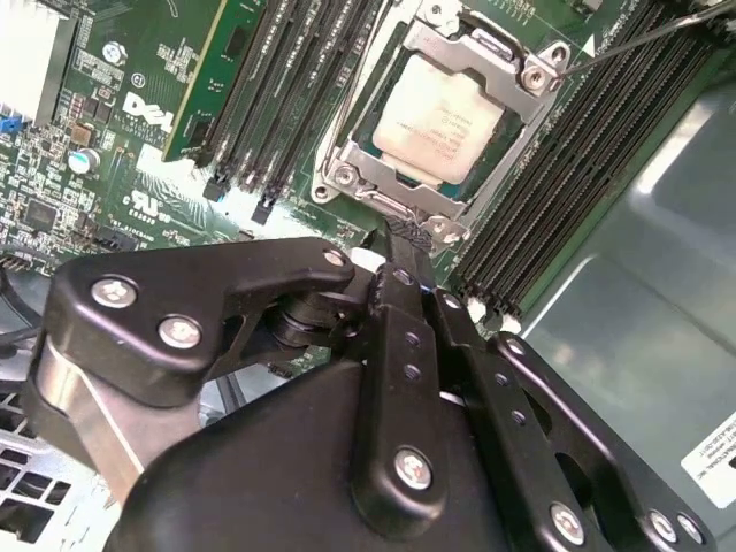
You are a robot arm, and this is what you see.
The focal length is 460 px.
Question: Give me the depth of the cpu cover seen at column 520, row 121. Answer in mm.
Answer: 187

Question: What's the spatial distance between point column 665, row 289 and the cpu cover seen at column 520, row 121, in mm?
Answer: 86

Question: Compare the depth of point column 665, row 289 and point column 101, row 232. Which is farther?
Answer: point column 101, row 232

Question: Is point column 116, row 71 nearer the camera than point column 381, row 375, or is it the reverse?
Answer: point column 381, row 375

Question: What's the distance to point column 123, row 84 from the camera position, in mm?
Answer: 175

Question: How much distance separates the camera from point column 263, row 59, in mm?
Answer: 171

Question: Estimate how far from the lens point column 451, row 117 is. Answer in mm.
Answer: 179

